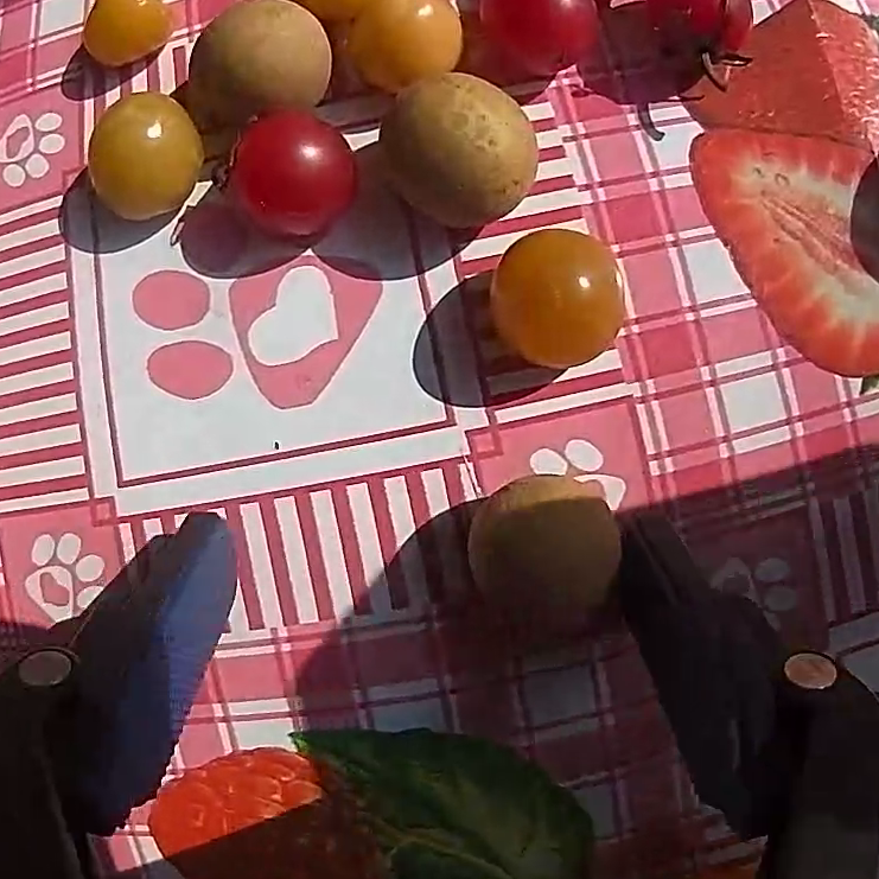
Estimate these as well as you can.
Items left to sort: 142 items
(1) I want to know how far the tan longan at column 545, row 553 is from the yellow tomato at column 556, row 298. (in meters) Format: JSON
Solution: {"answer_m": 0.040}
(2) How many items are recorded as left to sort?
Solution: 142 items
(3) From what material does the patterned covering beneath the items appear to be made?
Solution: Printed plastic or fabric
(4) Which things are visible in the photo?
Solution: Red, orange and yellow tomatoes, round tan fruits and two gripper jaws are visible on a patterned cloth.
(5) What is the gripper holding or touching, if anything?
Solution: Possibly touching a round tan fruit
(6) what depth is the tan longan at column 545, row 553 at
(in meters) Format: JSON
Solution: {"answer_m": 0.106}
